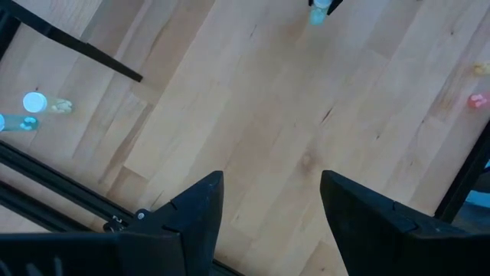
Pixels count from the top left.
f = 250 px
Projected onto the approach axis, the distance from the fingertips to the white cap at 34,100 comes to 21.8 centimetres.
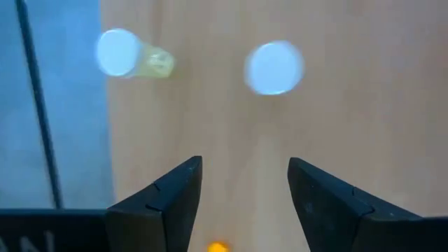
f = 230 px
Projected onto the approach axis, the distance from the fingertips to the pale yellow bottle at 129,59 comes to 4.0 centimetres.
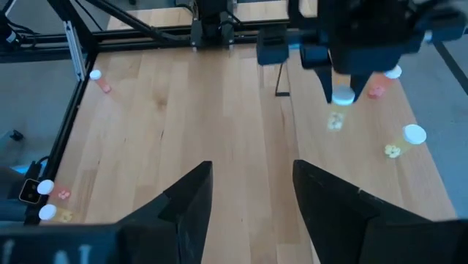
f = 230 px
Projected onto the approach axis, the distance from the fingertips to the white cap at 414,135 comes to 18.0 centimetres.
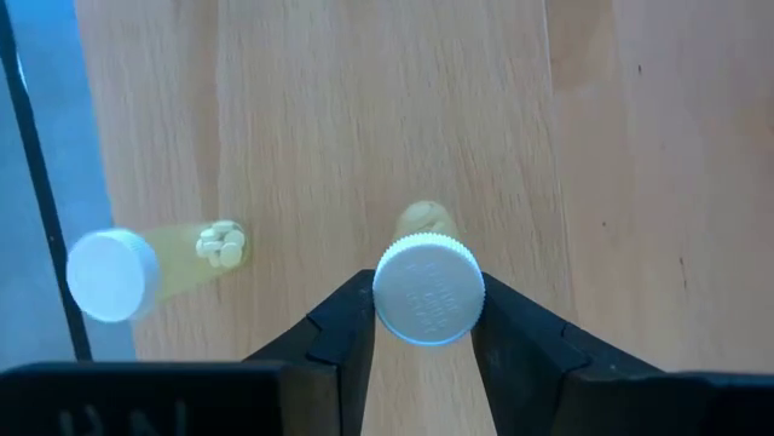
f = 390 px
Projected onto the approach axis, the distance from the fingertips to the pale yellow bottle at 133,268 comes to 0.7 centimetres.
